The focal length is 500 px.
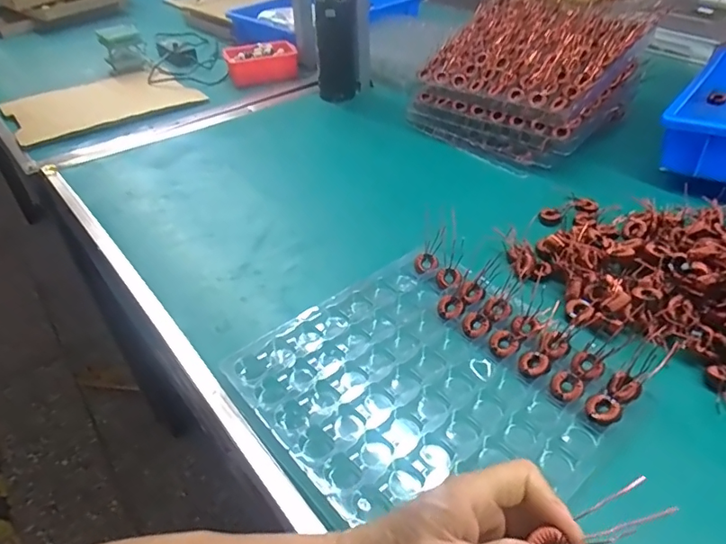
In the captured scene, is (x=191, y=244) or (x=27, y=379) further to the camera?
(x=27, y=379)

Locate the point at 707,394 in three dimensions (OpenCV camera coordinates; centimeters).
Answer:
(30.9, 11.0, 45.4)

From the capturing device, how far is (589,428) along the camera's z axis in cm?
41.9

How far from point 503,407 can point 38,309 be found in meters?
1.493

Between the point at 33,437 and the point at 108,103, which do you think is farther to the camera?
the point at 33,437

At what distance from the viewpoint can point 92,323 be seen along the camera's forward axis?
4.898ft

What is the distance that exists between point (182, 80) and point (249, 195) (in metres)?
0.522

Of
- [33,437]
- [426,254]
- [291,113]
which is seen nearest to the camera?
[426,254]

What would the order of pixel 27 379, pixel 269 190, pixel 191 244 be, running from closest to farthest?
pixel 191 244, pixel 269 190, pixel 27 379

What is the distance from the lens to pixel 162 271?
584 mm

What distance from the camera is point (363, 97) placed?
3.391 feet

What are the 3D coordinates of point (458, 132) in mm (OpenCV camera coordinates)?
(159, -232, 844)

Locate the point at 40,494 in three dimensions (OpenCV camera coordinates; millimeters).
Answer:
(-735, 506, 1115)

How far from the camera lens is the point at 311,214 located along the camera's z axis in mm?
717

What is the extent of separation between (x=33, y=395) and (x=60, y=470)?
332 mm

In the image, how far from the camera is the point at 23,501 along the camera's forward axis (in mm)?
1100

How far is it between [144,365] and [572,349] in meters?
1.130

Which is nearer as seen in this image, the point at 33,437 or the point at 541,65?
the point at 541,65

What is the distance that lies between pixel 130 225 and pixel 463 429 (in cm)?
50.0

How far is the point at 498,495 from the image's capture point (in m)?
0.263

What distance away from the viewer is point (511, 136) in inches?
30.72

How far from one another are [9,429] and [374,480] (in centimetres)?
120.6

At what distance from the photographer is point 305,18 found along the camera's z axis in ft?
3.521
